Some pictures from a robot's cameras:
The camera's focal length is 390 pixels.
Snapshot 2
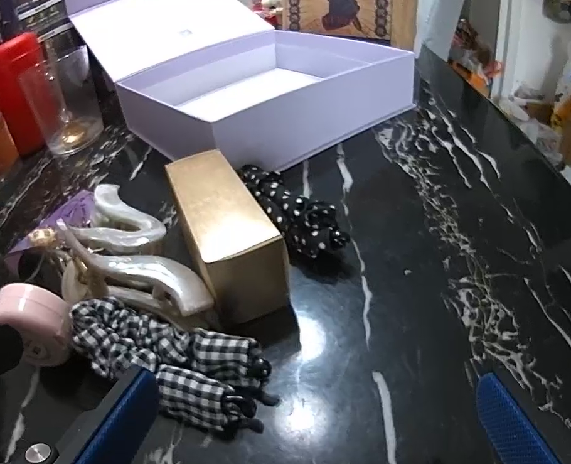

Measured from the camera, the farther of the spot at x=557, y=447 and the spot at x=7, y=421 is the spot at x=7, y=421.
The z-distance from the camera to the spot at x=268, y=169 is 279 mm.
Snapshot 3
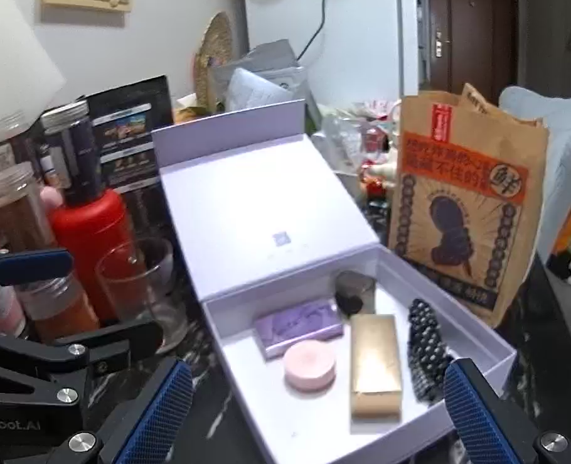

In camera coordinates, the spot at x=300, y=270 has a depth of 427 mm.
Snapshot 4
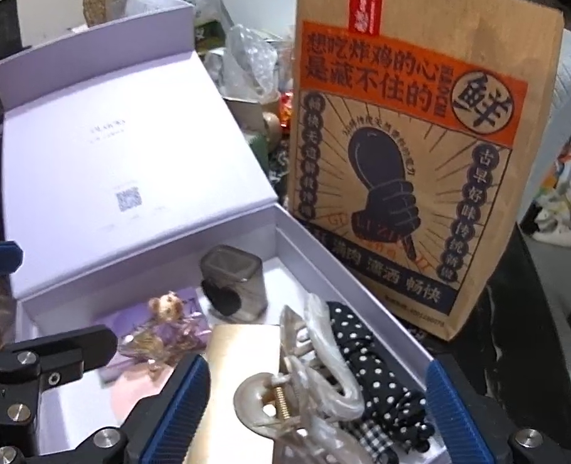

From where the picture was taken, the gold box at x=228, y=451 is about 168 mm away.
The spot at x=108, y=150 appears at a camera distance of 307 mm.
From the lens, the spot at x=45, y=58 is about 308 mm away.
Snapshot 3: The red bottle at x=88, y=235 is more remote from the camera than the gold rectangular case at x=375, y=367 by 99 mm.
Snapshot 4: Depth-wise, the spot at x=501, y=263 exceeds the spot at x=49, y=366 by 215 mm.
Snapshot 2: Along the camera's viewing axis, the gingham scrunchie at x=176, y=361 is 154 mm out.
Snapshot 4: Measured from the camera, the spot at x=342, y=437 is 168 mm away.
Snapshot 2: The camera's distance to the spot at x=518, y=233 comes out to 209 mm.
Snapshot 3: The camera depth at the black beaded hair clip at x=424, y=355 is 320 mm.
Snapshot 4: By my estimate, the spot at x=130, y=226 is 276 mm from the camera.
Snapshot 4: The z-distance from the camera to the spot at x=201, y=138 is 327 mm.
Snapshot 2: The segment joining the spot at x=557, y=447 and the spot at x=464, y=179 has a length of 228 mm.
